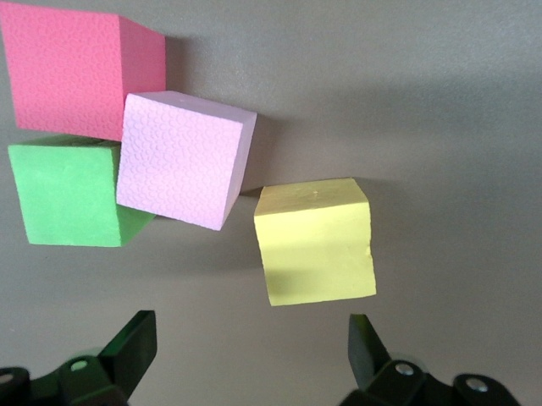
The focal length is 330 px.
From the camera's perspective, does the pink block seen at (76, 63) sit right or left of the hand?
Left
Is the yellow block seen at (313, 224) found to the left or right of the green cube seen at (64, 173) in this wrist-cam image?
Right
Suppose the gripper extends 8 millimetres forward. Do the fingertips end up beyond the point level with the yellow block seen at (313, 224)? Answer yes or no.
No
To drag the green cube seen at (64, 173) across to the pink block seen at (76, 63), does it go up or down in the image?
Up
